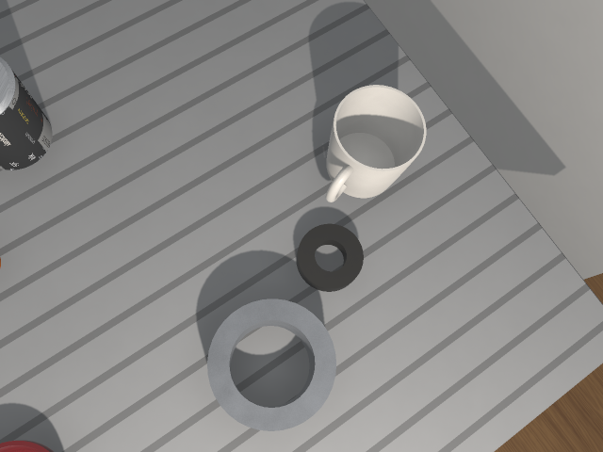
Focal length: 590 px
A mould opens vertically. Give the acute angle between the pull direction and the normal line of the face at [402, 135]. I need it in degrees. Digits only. 86
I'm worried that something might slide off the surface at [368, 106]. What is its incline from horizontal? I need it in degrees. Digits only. 87
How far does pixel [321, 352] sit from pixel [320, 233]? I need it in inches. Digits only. 4.8
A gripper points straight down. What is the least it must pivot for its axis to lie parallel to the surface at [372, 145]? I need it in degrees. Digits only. 90
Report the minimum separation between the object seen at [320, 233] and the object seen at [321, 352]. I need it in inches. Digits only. 1.2
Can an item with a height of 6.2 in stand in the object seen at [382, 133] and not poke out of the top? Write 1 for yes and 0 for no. 0
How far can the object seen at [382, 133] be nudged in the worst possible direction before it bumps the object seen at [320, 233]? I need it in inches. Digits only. 0.9
